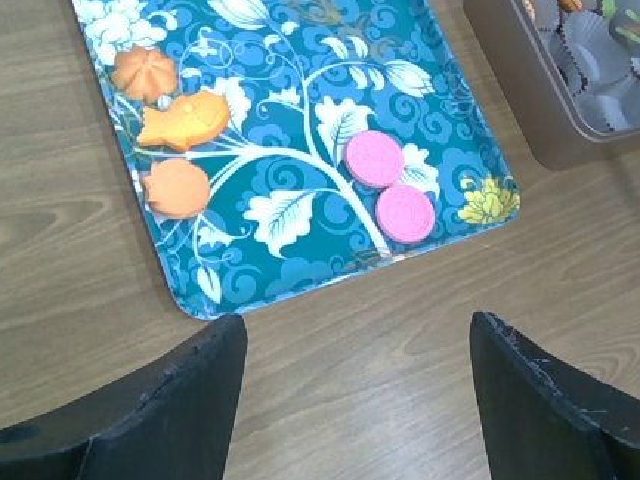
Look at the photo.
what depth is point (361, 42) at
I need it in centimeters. It's about 45.7 centimeters away.
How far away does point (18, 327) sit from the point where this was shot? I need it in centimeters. Approximately 33.1 centimeters.
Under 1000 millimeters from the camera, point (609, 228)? yes
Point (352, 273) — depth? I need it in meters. Around 0.375 meters.
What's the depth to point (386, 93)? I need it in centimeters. The depth is 44.5 centimeters.
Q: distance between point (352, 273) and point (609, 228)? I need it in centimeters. roughly 24.0 centimeters
